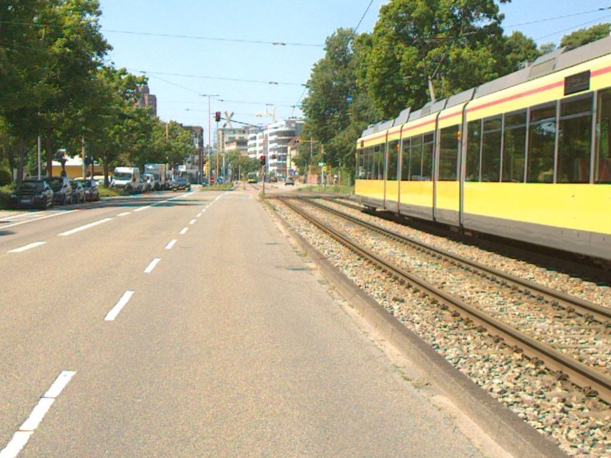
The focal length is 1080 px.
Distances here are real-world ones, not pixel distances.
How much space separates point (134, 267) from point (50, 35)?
165 ft

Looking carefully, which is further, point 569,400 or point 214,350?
point 214,350

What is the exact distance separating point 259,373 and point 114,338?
224cm

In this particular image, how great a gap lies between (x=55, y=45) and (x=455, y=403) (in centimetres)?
5943

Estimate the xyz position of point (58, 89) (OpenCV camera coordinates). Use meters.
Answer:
(-15.26, -8.22, 65.66)

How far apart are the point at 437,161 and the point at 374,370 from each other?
19.3 meters

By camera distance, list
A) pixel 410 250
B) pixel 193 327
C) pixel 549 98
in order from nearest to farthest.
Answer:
pixel 193 327 < pixel 549 98 < pixel 410 250

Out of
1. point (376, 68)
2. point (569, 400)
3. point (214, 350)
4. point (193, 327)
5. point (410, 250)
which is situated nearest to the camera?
point (569, 400)

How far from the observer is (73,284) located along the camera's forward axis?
15242mm

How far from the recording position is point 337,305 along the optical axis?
1354 centimetres

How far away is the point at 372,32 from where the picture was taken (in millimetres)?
77147

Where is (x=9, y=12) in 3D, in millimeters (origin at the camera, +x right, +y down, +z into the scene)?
(-18221, -12722, 65098)

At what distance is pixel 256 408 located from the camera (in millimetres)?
7317

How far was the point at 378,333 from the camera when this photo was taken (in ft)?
37.2

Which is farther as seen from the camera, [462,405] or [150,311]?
[150,311]

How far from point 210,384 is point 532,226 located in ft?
39.1

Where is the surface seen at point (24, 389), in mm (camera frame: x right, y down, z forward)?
(-2020, 1101, 7708)

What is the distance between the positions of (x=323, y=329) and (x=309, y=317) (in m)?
0.99

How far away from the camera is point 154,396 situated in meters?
7.64

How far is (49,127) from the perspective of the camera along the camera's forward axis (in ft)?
212

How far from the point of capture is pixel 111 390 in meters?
7.90

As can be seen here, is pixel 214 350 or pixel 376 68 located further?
pixel 376 68

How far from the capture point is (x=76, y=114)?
72390mm
